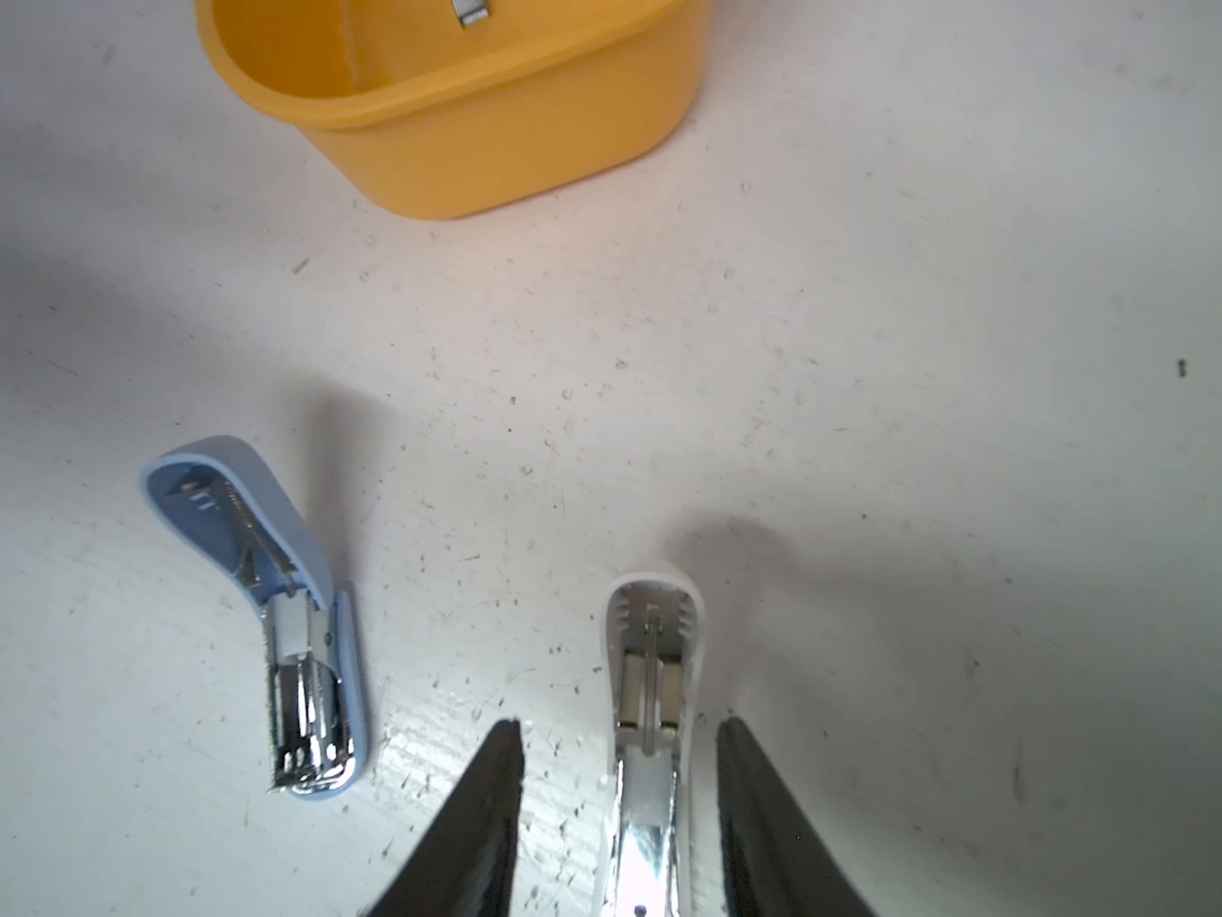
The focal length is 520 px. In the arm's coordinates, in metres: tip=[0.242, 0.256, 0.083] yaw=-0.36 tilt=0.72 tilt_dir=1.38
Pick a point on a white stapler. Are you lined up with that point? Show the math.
White stapler: at (650, 697)
Spot straight below the gripper: (639, 692)
Gap right in the picture ≈ 0.003 m
Gap up in the picture ≈ -0.002 m
Picture right, in the arm's axes = (cos(yaw), sin(yaw)) = (cos(-0.36), sin(-0.36)) = (0.936, -0.352)
Picture up, in the arm's axes = (-sin(yaw), cos(yaw)) = (0.352, 0.936)
Move = gap right * picture right + gap up * picture up = 0.003 * (0.936, -0.352) + (-0.002) * (0.352, 0.936) = (0.002, -0.003) m
Goal = tip + move = (0.242, 0.256) + (0.002, -0.003) = (0.244, 0.253) m
Length of the move = sqrt(0.002^2 + (-0.003)^2) = 0.004 m
Lined up (within 0.02 m)? 0.004 < 0.02, so yes
